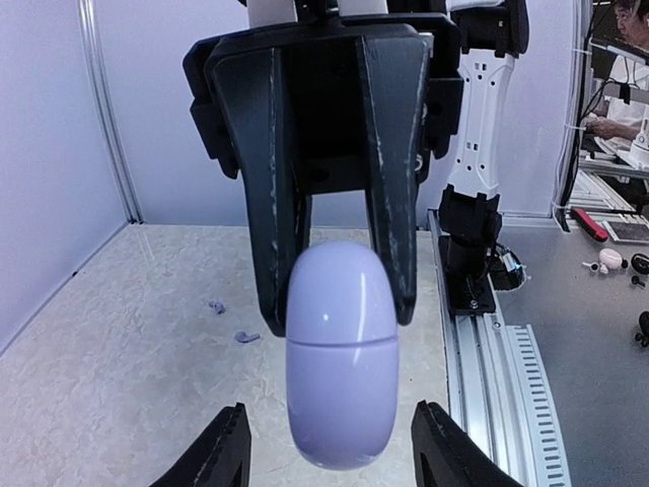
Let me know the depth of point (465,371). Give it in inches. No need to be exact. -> 15 in, roughly.
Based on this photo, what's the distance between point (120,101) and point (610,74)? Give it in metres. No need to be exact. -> The distance is about 1.06 m.
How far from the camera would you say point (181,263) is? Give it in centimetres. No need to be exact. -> Depth: 64 cm.
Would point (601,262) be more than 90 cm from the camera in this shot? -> no
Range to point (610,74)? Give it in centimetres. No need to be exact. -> About 48 cm.
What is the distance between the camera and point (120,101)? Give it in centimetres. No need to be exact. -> Maybe 71 cm.
